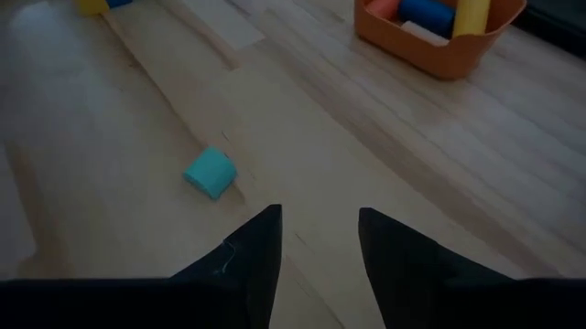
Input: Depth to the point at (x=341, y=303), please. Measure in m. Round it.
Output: 0.19 m
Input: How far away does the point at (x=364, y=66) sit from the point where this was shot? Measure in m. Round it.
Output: 0.32 m
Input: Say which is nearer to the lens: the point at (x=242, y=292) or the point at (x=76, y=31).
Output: the point at (x=242, y=292)
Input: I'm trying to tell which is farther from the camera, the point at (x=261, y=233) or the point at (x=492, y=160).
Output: the point at (x=492, y=160)
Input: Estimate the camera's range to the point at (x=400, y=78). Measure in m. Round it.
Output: 0.31 m
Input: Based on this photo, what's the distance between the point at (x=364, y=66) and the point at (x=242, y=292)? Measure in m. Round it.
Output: 0.31 m
